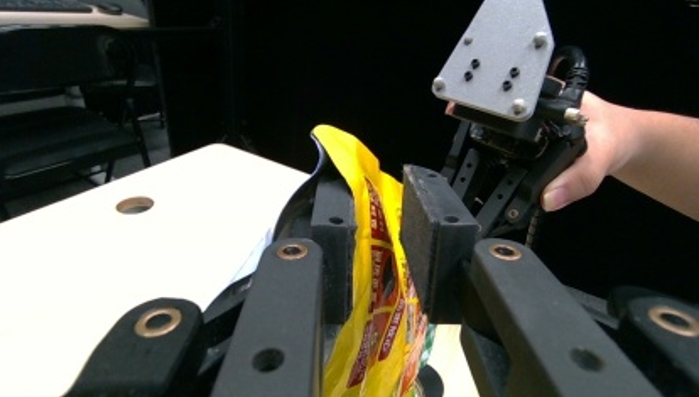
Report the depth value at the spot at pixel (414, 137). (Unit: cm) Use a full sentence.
Along the camera's viewing axis, the spot at pixel (414, 137) is 112.9 cm out.
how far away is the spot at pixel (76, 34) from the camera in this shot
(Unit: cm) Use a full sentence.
The spot at pixel (76, 34) sits 97.0 cm from the camera.
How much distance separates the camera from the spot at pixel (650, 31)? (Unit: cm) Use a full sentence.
The z-distance from the camera to the spot at pixel (650, 31) is 79.4 cm.
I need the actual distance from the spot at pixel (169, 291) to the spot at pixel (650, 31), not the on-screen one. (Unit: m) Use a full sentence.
The actual distance between the spot at pixel (169, 291) and the spot at pixel (650, 31) is close to 1.056 m.
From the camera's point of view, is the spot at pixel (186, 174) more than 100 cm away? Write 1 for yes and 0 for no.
0
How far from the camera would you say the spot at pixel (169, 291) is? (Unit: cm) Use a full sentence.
The camera sees the spot at pixel (169, 291) at a depth of 40.2 cm.
